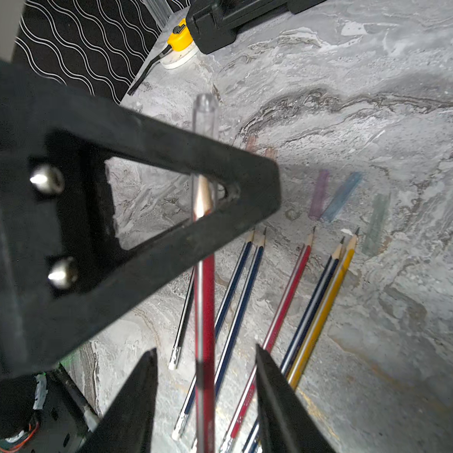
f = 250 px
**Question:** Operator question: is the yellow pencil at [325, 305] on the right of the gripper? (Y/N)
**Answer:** Y

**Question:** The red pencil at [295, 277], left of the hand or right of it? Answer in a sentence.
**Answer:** Relative to my fingers, the red pencil at [295, 277] is on my right.

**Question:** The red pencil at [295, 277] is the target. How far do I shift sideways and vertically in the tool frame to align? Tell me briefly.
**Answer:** It's 7.4 cm right and 4.8 cm down.

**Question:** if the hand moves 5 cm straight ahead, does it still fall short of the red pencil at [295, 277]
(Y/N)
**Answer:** Y

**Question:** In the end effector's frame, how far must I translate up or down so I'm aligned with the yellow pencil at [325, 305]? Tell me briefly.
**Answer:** Move 5.3 cm down.

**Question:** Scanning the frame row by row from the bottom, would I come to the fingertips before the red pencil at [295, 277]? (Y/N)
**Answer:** Y.

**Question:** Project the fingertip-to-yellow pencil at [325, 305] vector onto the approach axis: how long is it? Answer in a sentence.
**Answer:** Along where the gripper points, the separation between its tips and the yellow pencil at [325, 305] is 8.5 cm.

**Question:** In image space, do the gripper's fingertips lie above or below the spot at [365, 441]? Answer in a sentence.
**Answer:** The gripper's fingertips appear above the spot at [365, 441] in the photo.

